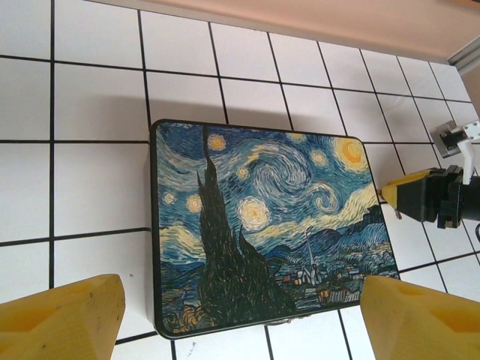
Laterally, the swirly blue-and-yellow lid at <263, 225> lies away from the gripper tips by 0.020 m right.
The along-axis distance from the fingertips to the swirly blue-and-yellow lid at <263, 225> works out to 0.149 m.
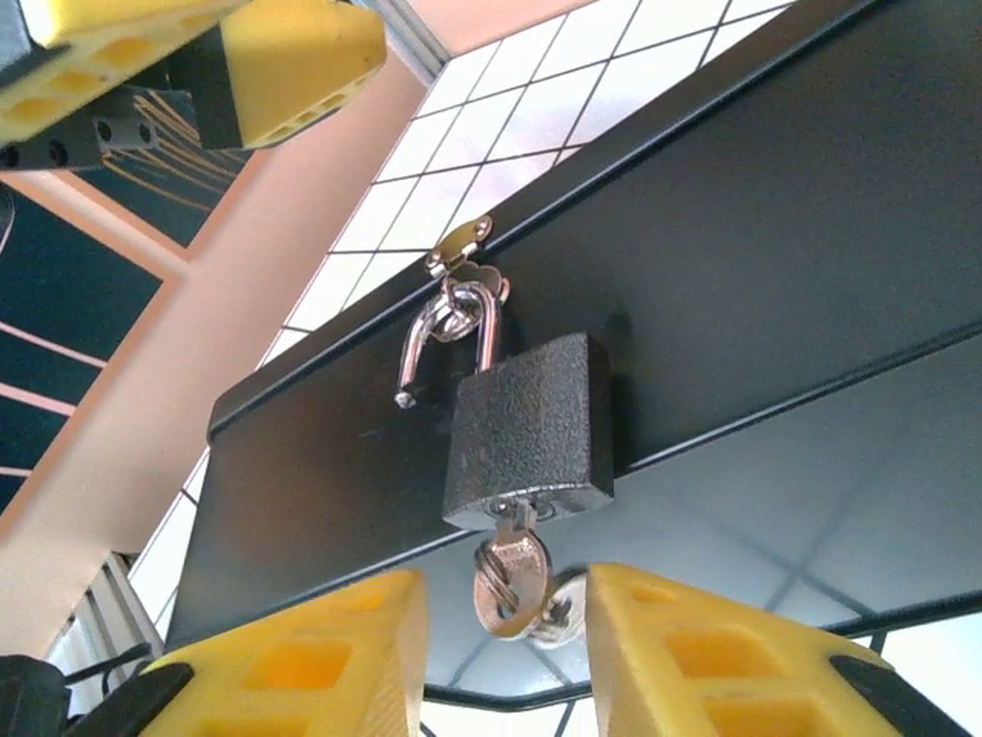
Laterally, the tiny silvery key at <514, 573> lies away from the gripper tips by 0.002 m right.
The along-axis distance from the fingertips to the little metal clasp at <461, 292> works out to 0.067 m.
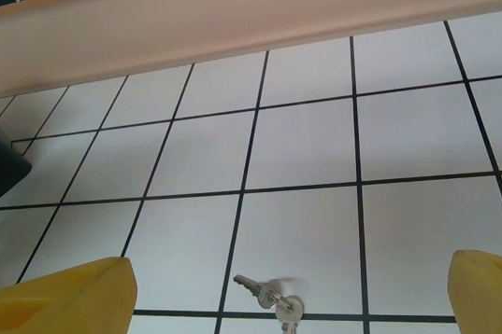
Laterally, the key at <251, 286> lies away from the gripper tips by 0.023 m left.
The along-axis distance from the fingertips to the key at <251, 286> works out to 0.120 m.
